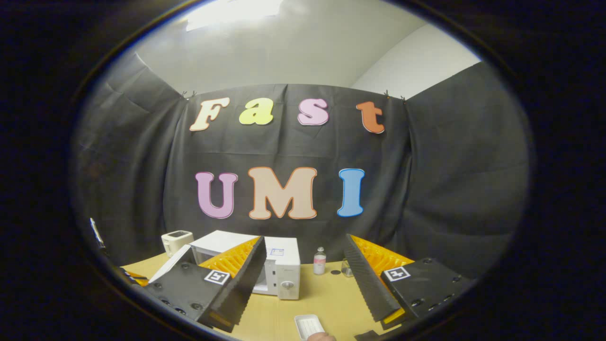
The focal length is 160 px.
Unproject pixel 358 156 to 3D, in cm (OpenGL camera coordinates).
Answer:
(31.0, 11.7, -82.1)

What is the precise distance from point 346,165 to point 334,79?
186.4 centimetres

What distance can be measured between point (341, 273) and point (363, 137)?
0.886m

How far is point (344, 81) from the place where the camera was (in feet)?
6.032

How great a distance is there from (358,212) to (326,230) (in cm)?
20.8

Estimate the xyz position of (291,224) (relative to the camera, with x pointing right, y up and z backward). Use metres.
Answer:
(-0.063, -0.297, -0.742)

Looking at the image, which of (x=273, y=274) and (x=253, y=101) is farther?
(x=253, y=101)

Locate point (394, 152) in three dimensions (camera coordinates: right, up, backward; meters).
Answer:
(0.574, 0.157, -0.834)

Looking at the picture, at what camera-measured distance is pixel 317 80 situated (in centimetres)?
185.5

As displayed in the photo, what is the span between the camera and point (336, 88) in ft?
2.891

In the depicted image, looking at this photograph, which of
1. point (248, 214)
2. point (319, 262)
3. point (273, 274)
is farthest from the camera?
point (248, 214)

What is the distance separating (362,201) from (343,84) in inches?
83.09

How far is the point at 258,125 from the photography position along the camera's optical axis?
2.663 ft

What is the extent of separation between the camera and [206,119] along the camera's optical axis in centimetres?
78.8

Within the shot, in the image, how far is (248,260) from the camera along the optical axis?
94mm

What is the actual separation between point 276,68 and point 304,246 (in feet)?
7.328

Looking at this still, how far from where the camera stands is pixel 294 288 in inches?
14.73

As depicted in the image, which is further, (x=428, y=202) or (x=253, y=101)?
(x=253, y=101)

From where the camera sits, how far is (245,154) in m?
0.781

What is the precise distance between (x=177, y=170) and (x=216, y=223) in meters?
0.460

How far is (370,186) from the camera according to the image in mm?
812

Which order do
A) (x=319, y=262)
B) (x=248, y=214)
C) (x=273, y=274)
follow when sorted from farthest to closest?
(x=248, y=214) > (x=319, y=262) > (x=273, y=274)
